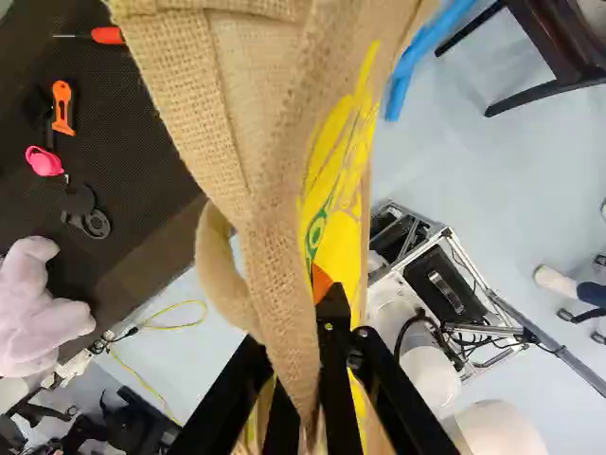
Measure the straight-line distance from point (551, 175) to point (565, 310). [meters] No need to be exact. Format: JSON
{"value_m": 0.86}
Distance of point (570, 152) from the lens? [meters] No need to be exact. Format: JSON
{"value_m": 1.08}
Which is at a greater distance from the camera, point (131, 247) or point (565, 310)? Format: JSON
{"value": "point (565, 310)"}
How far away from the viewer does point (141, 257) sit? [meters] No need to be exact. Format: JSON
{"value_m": 0.56}
